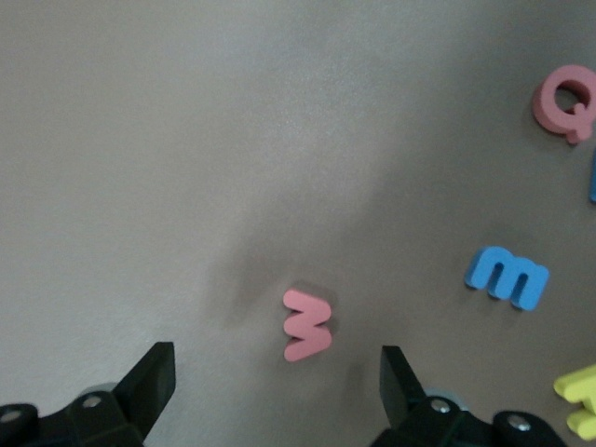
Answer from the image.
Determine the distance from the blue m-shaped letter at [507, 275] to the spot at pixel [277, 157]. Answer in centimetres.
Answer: 13.3 cm
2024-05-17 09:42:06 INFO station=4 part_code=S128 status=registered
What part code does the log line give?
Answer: The log line gives the part code S128.
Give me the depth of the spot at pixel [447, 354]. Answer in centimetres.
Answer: 19.1 cm
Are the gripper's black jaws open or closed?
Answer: The gripper's jaws are open, with a wide gap between them.
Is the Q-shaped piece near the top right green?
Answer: No, the Q-shaped piece is pink.
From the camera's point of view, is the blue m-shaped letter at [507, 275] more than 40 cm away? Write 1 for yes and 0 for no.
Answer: 0
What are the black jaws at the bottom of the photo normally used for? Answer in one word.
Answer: Gripping
